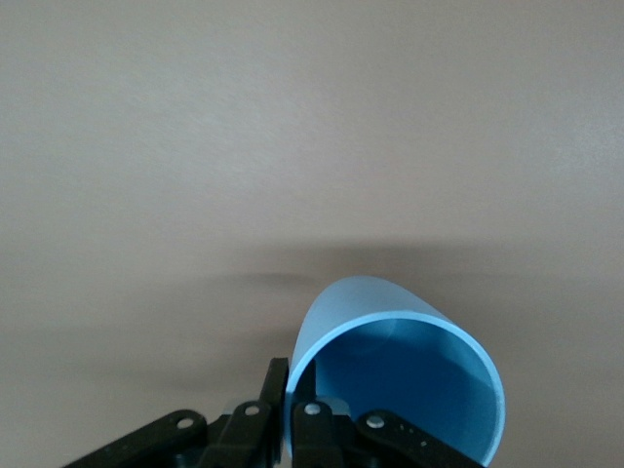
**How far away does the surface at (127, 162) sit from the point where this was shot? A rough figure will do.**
26 centimeters.

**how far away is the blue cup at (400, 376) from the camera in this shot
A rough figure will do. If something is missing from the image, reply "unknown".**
22 centimeters.

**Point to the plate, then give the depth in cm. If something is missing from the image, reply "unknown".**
unknown

